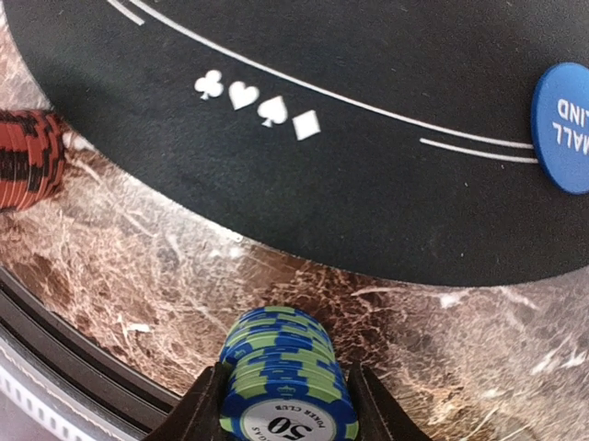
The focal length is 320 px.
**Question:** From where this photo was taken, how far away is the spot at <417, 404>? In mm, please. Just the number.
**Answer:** 116

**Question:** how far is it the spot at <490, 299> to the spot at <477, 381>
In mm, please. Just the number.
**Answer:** 44

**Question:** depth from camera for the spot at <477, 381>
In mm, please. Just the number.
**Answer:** 111

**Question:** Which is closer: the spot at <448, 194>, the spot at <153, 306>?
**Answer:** spot at <448, 194>

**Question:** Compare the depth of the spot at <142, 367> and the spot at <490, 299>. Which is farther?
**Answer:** spot at <142, 367>

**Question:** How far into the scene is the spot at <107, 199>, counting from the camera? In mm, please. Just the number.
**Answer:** 103

